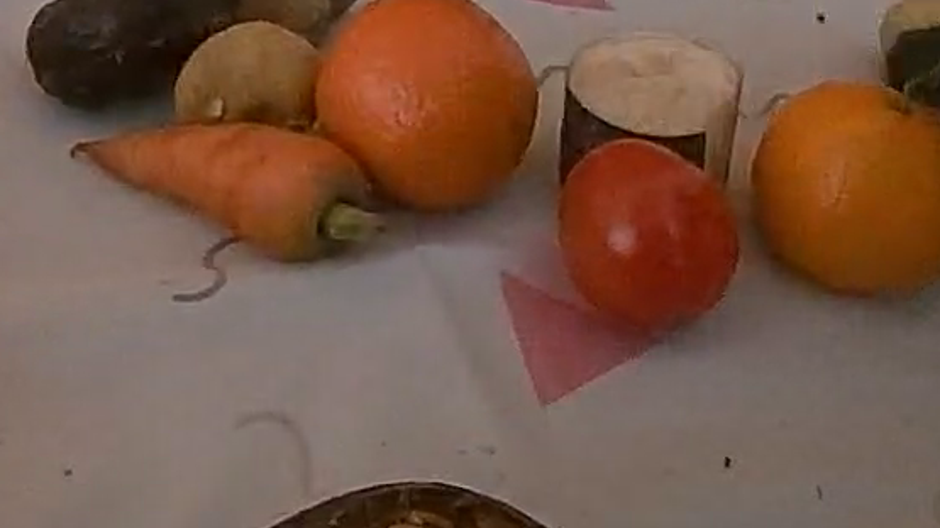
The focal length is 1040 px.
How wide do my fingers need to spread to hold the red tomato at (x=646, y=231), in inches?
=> About 1.2 inches across.
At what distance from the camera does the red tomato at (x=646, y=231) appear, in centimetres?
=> It's about 15.3 centimetres away.
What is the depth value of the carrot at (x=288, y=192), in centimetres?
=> The depth is 16.0 centimetres.
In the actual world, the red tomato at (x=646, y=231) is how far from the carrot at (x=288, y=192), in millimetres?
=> Estimated: 55 millimetres.
